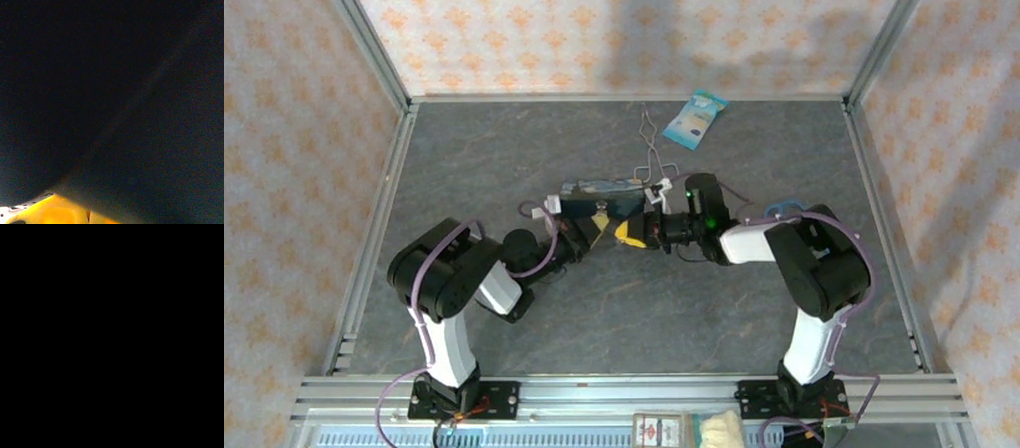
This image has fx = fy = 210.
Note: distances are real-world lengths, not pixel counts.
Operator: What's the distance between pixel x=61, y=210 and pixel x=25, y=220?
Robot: 13 mm
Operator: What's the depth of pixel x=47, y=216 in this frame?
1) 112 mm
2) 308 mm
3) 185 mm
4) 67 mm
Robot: 4
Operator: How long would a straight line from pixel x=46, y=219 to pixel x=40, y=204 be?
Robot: 6 mm
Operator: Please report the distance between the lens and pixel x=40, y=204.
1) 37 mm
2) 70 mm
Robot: 2
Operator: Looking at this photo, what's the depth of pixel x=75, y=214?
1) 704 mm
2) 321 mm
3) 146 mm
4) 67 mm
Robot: 4
